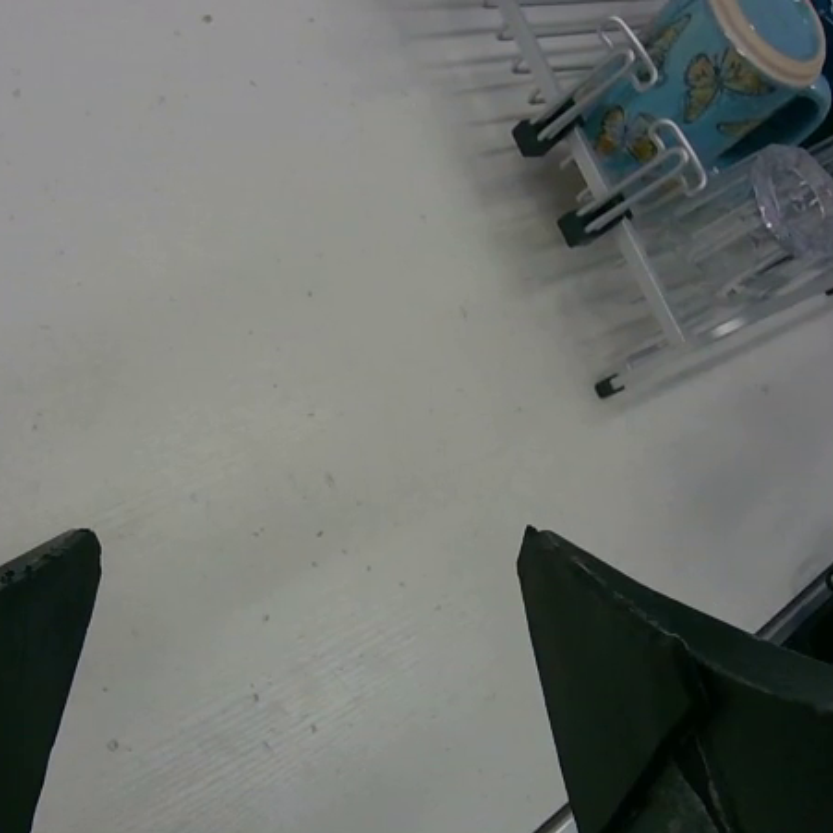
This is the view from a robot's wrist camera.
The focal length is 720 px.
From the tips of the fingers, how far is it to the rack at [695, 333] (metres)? 0.348 metres, roughly.
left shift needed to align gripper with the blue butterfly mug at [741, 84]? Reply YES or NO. NO
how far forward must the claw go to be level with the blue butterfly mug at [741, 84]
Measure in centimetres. 29.9 centimetres ahead.
